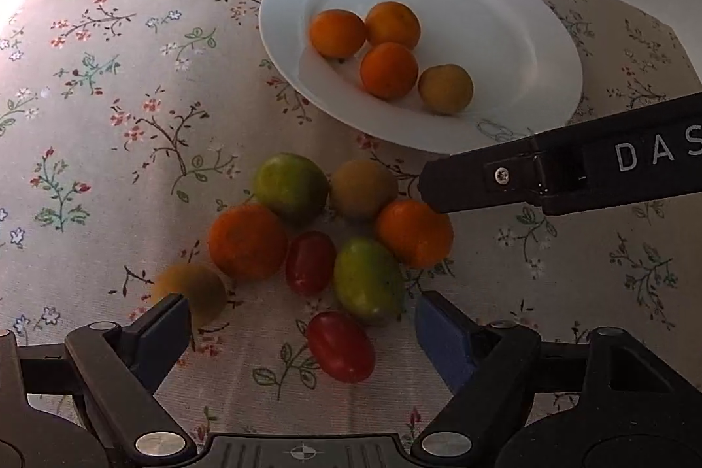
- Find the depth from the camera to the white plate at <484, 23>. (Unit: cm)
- Depth: 30.1 cm.
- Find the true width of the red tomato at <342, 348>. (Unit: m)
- Somewhere near 0.020 m.
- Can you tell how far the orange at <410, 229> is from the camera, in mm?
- Its depth is about 189 mm.
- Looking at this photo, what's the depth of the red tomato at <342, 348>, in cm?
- It's 16.7 cm away.
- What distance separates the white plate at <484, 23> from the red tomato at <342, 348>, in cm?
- About 23.9 cm, straight-line.
